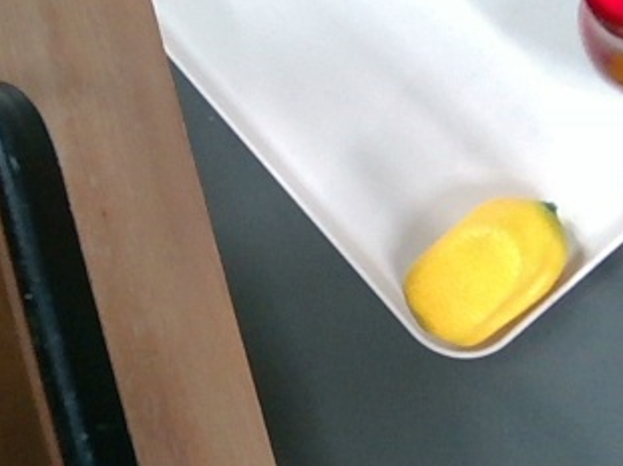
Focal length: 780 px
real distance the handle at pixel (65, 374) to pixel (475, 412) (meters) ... 0.287
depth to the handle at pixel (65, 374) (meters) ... 0.141
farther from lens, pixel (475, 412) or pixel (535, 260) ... pixel (475, 412)
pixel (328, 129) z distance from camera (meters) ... 0.402
